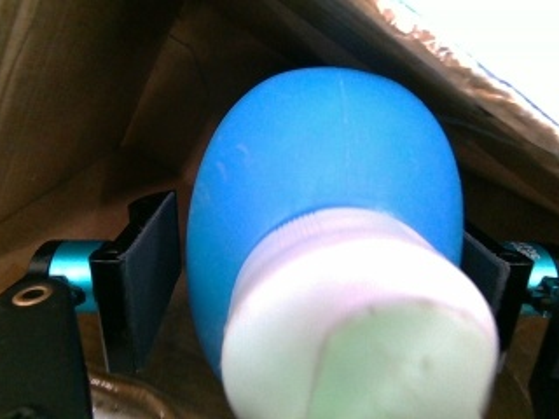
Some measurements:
In camera coordinates, the point at x=154, y=140 has a depth of 21 centimetres.
In camera coordinates, the point at x=182, y=339 has a depth of 10 centimetres.
In camera coordinates, the point at x=519, y=102 has a depth of 6 centimetres.
In camera coordinates, the point at x=110, y=116 has a depth of 16 centimetres.
